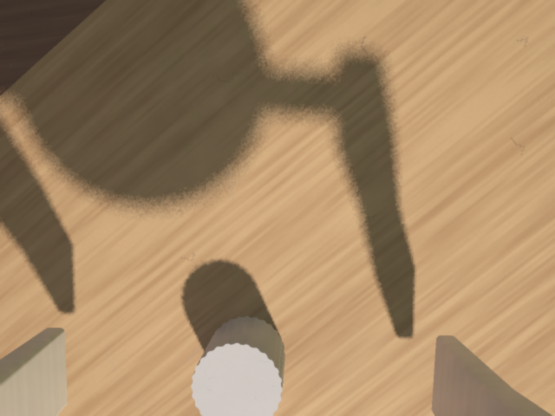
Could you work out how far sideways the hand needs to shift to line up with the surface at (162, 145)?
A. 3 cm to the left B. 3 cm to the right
A.
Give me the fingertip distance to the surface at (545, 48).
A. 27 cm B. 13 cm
B.
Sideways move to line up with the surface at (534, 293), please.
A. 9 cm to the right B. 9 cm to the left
A.
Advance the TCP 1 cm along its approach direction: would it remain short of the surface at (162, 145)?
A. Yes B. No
A.
